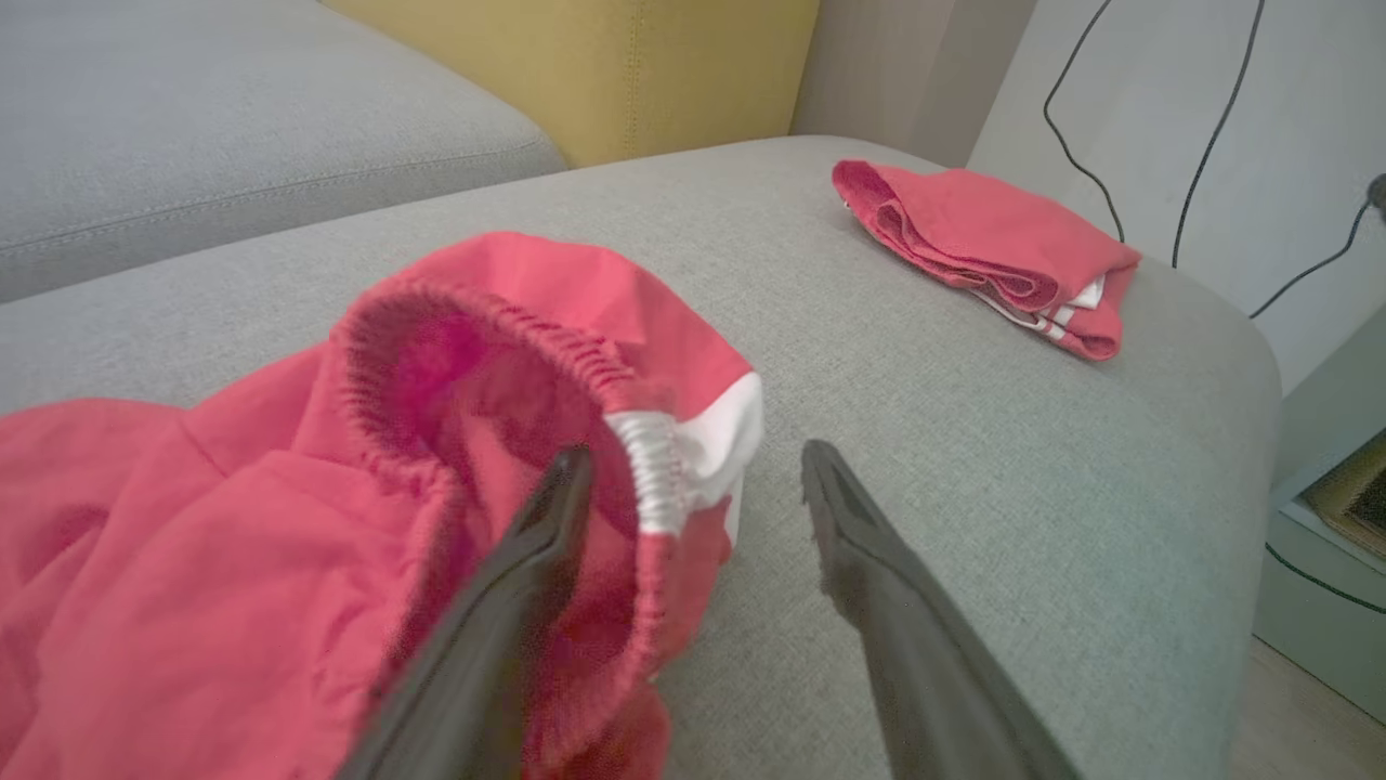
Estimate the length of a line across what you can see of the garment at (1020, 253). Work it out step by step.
Actual size ≈ 18.3 cm
Opposite edges: (855, 160), (1119, 309)
Size in pixels = √((1119 - 855)² + (309 - 160)²) = 303 px
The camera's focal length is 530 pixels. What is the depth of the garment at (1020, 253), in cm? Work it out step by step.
Depth = focal length · actual size / size in pixels = 530 · 18.3 / 303 = 32.0 cm
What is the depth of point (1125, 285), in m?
0.355
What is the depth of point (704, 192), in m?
0.380
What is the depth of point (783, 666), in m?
0.149
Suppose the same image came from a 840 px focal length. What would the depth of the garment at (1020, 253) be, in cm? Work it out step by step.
Depth = focal length · actual size / size in pixels = 840 · 18.3 / 303 = 50.7 cm
